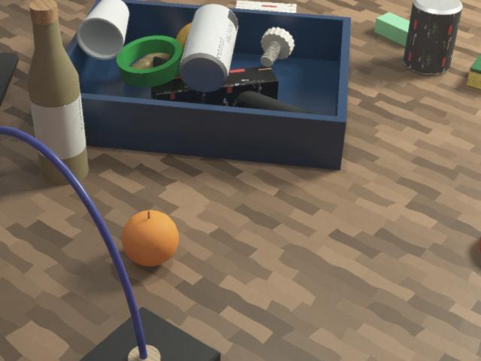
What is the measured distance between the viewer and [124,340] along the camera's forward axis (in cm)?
75.9

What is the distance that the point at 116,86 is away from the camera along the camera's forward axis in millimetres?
1204

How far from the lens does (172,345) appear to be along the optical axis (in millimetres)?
756

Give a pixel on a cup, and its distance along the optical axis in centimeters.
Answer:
(102, 32), 120.4 centimeters

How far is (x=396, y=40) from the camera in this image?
1.345 meters

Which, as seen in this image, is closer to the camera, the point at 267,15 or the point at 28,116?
the point at 28,116

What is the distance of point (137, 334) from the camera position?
724mm

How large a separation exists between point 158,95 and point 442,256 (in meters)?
0.447

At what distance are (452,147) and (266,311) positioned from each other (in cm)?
40.9

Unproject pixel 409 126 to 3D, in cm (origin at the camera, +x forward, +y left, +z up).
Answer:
(114.4, -24.0, 7.6)

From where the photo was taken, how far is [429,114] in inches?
46.09

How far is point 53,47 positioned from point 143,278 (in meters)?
0.281

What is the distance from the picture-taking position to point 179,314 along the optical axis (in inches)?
33.31

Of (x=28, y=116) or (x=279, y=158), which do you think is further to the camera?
(x=28, y=116)

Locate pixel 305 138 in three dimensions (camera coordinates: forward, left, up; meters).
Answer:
(1.033, -0.083, 0.054)

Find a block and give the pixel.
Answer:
[392, 28]

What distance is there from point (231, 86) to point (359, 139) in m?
0.195

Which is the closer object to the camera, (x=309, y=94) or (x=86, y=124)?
(x=86, y=124)

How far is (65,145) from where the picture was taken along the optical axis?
982mm
